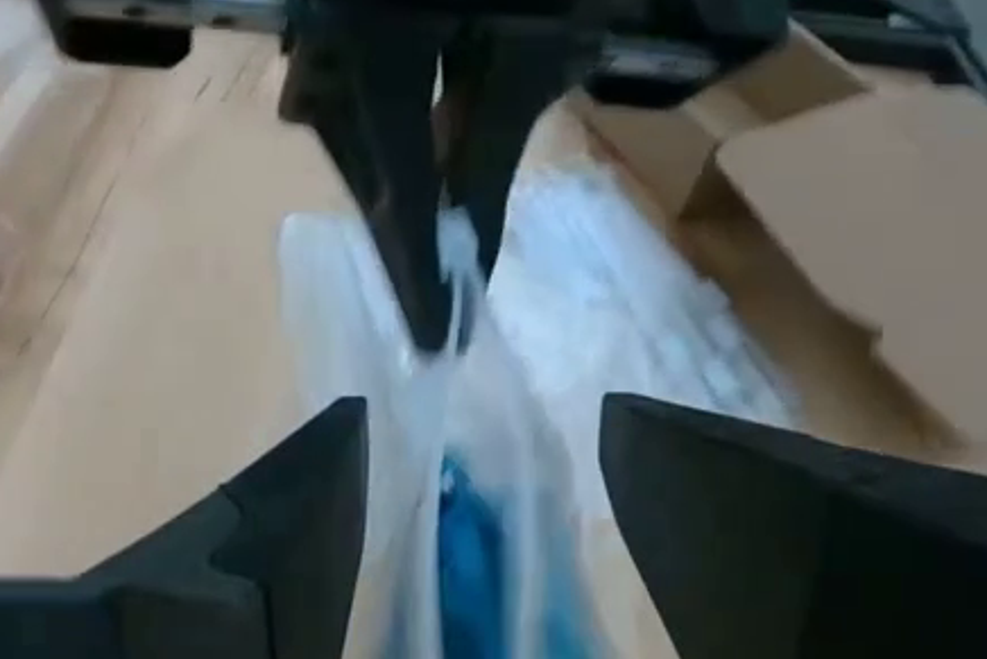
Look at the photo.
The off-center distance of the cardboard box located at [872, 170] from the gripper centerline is 7.4 in right.
